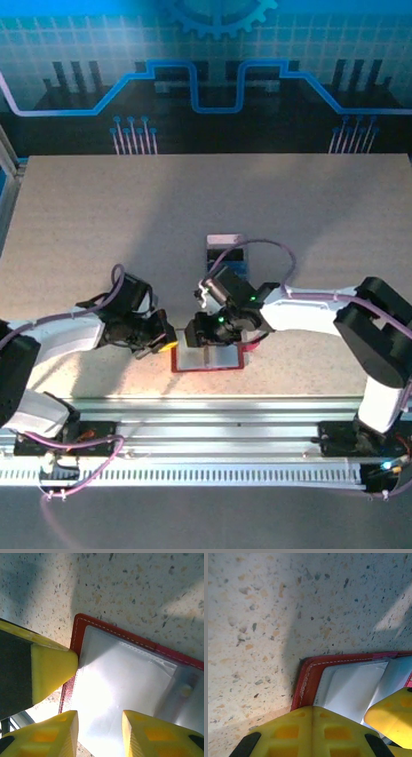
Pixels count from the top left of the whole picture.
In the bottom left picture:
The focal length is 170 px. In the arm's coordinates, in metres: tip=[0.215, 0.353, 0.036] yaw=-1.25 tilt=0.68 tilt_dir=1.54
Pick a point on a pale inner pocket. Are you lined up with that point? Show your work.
Pale inner pocket: at (126, 676)
Where the gripper would land, going straight down: (116, 705)
Error right in the picture ≈ 0.007 m
Error up in the picture ≈ 0.021 m
Picture right, in the arm's axes = (cos(yaw), sin(yaw)) = (cos(-1.25), sin(-1.25)) = (0.315, -0.949)
Picture up, in the arm's axes = (-sin(yaw), cos(yaw)) = (0.949, 0.315)
Move = error right × picture right + error up × picture up = 0.007 × (0.315, -0.949) + 0.021 × (0.949, 0.315) = (0.022, 0.000) m
Target = tip + move = (0.215, 0.353) + (0.022, 0.000) = (0.237, 0.353) m
Length of the move = √(0.022² + 0.000²) = 0.022 m
Lined up (within 0.02 m)? 0.022 ≥ 0.02, so no
